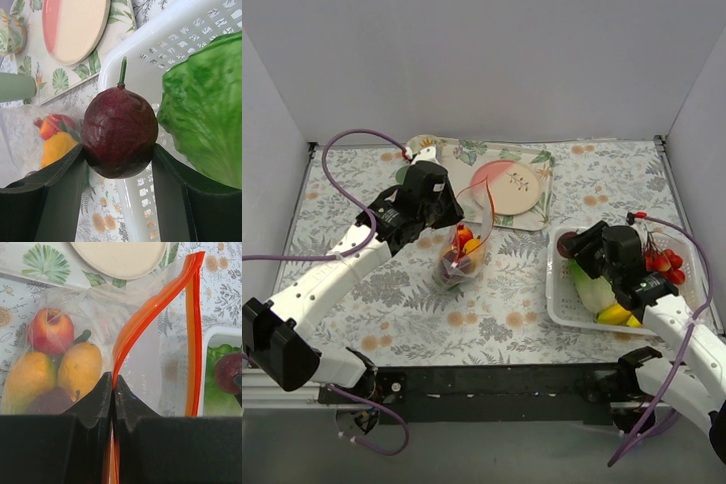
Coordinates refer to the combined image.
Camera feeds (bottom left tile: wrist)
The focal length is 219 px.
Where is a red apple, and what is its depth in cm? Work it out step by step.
Location: (50, 331)
Edge pixels: (28, 328), (73, 335)
Size in the image = sqrt((73 - 28)^2 + (335 - 328)^2) = 46 px
Physical size ≈ 6.2 cm
Distance from the camera = focal length * physical size / size in the image = 219 * 6.2 / 46 = 29.5 cm
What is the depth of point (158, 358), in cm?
44.1
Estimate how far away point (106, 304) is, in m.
0.391
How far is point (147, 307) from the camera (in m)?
0.138
